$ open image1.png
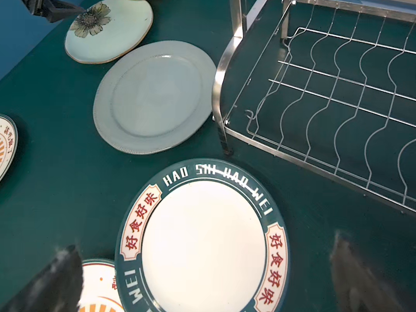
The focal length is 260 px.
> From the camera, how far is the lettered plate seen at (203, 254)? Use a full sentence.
The estimated depth of the lettered plate seen at (203, 254) from the camera is 33.6 centimetres.
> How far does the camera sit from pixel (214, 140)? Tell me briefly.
The distance from the camera to pixel (214, 140) is 40.4 centimetres.
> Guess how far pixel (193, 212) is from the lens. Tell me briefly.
Looking through the camera, pixel (193, 212) is about 35.8 centimetres away.
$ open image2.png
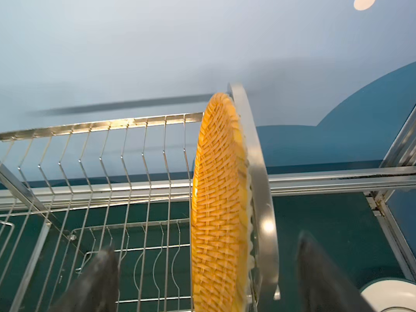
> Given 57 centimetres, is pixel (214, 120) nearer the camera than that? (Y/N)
Y.
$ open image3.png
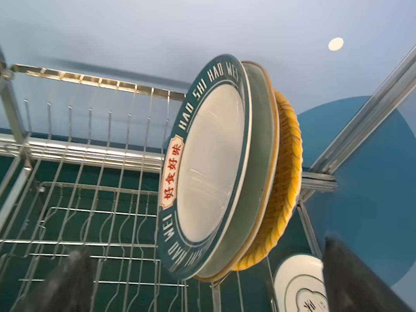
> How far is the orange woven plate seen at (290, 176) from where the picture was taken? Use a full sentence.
The distance from the camera to the orange woven plate seen at (290, 176) comes out to 20.8 centimetres.
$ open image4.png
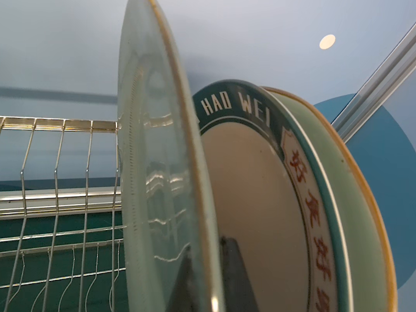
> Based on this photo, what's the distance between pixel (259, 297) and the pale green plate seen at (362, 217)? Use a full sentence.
The estimated distance from the pale green plate seen at (362, 217) to pixel (259, 297) is 6.5 centimetres.
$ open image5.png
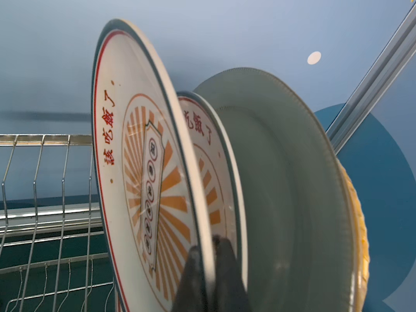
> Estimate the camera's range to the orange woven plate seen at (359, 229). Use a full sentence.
The distance from the camera to the orange woven plate seen at (359, 229) comes out to 12.1 centimetres.
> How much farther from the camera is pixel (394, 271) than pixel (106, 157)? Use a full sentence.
Relative to the camera, pixel (394, 271) is deeper than pixel (106, 157) by 33.2 centimetres.
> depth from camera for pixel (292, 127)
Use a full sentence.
By my estimate, pixel (292, 127) is 15.0 centimetres from the camera.
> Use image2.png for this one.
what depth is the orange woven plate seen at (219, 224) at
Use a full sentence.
In camera coordinates, the orange woven plate seen at (219, 224) has a depth of 22.1 centimetres.
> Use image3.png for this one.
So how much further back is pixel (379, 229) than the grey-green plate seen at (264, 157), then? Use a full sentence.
The depth of pixel (379, 229) exceeds that of the grey-green plate seen at (264, 157) by 39.9 centimetres.
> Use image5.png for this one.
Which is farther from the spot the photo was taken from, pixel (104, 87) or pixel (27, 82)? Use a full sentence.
Out of pixel (104, 87) and pixel (27, 82), the one further from the camera is pixel (27, 82).
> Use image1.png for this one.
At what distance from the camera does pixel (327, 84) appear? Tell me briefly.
Pixel (327, 84) is at a depth of 40.4 centimetres.
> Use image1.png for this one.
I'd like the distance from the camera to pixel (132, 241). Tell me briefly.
The camera sees pixel (132, 241) at a depth of 33.6 centimetres.
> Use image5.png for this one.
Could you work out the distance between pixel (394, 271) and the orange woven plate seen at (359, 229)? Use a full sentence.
The segment joining pixel (394, 271) and the orange woven plate seen at (359, 229) has a length of 54.9 centimetres.
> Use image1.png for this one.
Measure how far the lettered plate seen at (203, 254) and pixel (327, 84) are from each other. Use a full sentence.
The distance of the lettered plate seen at (203, 254) from pixel (327, 84) is about 29.6 centimetres.
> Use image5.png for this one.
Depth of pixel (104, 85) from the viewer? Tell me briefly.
The z-distance from the camera to pixel (104, 85) is 18.5 centimetres.
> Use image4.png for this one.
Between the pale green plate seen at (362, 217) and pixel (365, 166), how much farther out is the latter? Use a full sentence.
The depth of pixel (365, 166) minus the depth of the pale green plate seen at (362, 217) comes out to 44.7 centimetres.
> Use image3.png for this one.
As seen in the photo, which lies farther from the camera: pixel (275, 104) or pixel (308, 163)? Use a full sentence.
When pixel (275, 104) and pixel (308, 163) are compared by camera distance, the farther is pixel (308, 163).
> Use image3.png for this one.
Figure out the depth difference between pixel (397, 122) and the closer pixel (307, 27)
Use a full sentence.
Subtracting the depth of pixel (307, 27) from that of pixel (397, 122) gives 11.8 centimetres.
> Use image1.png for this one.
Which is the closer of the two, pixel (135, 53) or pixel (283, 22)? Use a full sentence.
Between pixel (135, 53) and pixel (283, 22), the one more in the foreground is pixel (283, 22).
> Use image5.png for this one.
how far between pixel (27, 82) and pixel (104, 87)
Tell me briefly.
The Euclidean distance from pixel (27, 82) to pixel (104, 87) measures 21.9 centimetres.
